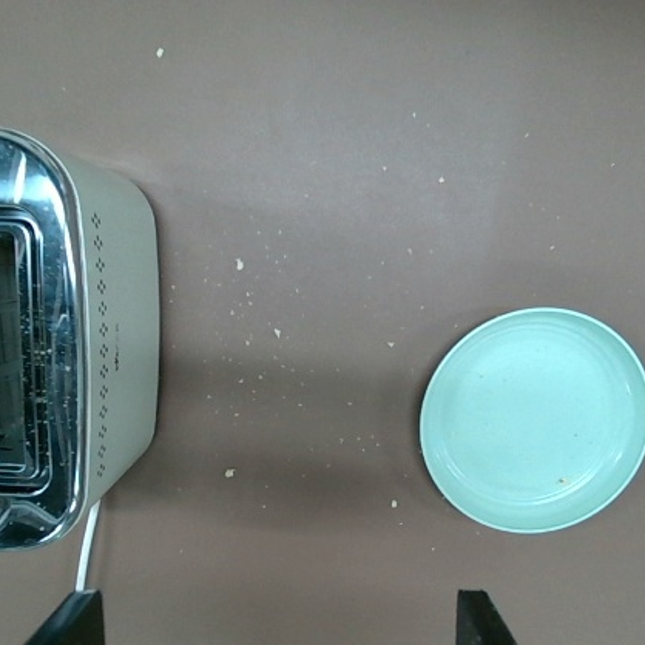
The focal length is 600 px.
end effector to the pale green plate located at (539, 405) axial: 35.9 cm
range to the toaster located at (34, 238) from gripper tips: 25.7 cm
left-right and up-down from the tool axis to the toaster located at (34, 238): left: 14.6 cm; up: 12.3 cm
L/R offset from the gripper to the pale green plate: right: 20.1 cm
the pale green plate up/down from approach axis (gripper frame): up: 0.6 cm
